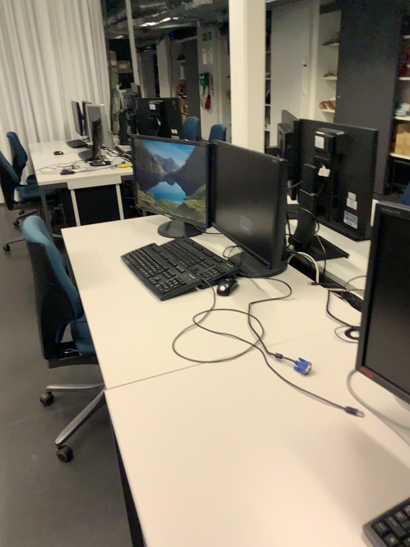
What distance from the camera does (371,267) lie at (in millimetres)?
862

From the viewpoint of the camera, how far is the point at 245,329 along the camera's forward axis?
1346 mm

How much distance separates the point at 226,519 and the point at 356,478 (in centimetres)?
26

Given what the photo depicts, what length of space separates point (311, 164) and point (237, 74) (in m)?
1.92

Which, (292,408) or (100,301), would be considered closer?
(292,408)

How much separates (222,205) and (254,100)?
186 cm

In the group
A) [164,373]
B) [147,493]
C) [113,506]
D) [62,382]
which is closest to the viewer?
[147,493]

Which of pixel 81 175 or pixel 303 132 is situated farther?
pixel 81 175

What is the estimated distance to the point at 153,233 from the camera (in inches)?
84.9

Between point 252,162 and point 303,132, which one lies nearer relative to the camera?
point 252,162

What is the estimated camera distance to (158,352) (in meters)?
1.25

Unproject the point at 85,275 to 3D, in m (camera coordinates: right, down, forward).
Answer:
(-0.46, 0.03, 1.76)

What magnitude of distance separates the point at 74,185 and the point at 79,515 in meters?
2.48

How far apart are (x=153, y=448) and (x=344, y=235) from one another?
132 centimetres

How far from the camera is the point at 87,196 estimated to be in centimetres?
371

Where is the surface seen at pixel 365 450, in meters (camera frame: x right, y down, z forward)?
(0.32, 0.37, 0.91)

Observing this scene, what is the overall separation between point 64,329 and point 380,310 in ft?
4.56

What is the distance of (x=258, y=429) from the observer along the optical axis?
98 centimetres

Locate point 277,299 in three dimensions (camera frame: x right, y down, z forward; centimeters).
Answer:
(24, 11, 151)

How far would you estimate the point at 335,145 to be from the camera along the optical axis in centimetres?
171

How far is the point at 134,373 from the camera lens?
1168 mm

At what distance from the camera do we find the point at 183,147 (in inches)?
80.4

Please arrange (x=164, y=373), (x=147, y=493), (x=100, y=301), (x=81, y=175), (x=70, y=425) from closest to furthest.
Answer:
(x=147, y=493) → (x=164, y=373) → (x=100, y=301) → (x=70, y=425) → (x=81, y=175)
